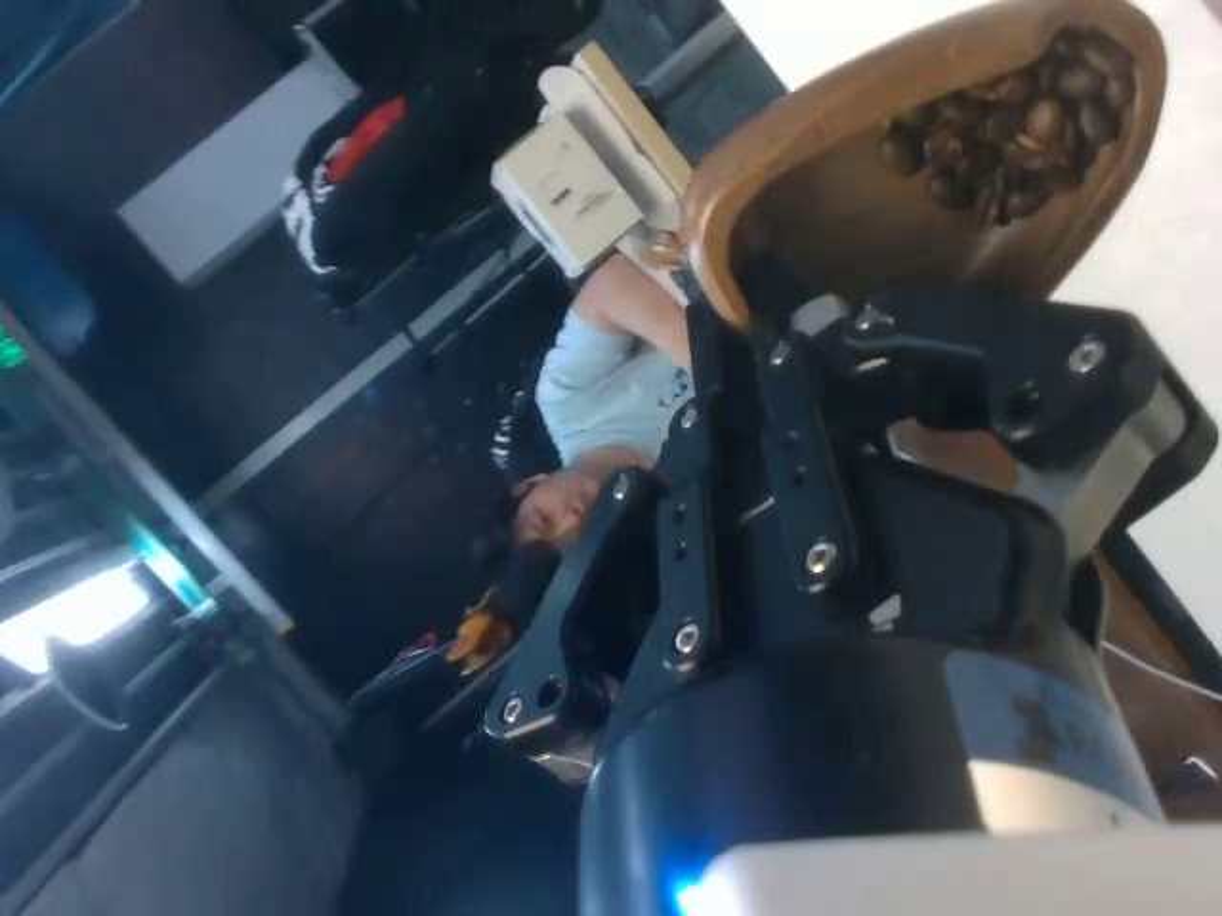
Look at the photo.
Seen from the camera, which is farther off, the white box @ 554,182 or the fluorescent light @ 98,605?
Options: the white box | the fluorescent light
the fluorescent light
